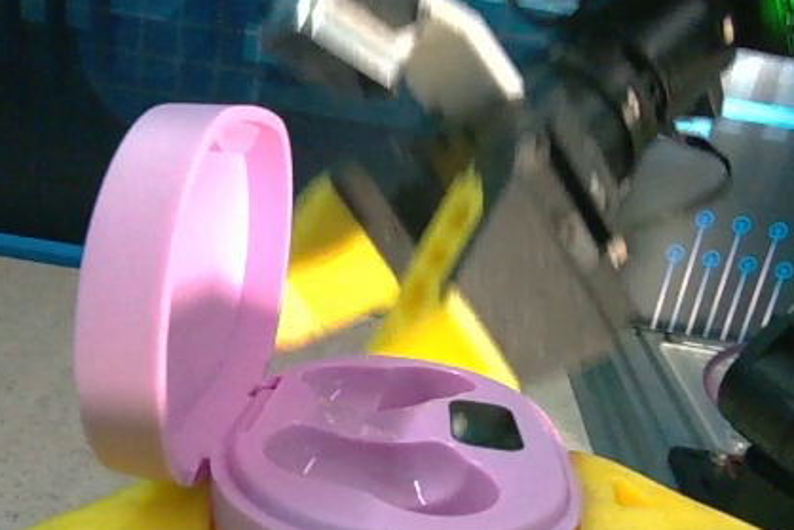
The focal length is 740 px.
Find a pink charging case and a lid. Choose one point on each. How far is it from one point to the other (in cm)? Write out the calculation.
Pink charging case: at (397, 498), depth ≈ 7.4 cm
Lid: at (141, 318), depth ≈ 6.5 cm
Gap in the image plane ≈ 3.0 cm
Depth gap = 7.4 - 6.5 = 0.9 cm
Distance = √(gap in the image plane² + depth gap²) = √(3.0² + 0.9²) = 3.1 cm
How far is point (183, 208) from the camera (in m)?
0.068
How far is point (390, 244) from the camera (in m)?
0.292
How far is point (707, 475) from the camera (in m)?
0.520
